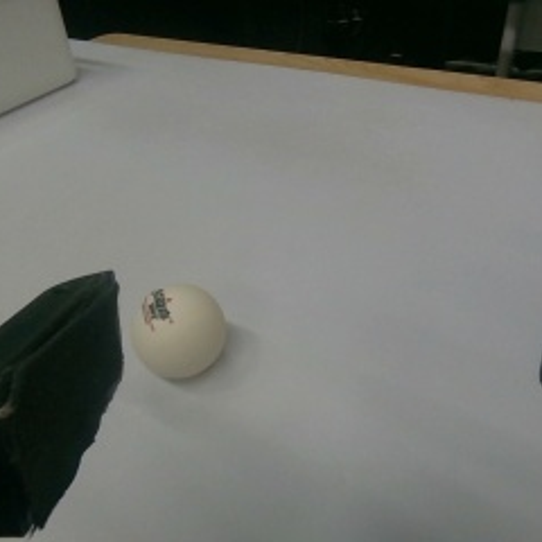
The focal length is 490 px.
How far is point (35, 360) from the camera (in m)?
0.065
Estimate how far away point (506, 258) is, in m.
0.260
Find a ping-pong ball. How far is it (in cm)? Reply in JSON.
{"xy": [177, 326], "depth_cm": 19.3}
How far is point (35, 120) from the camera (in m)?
0.451
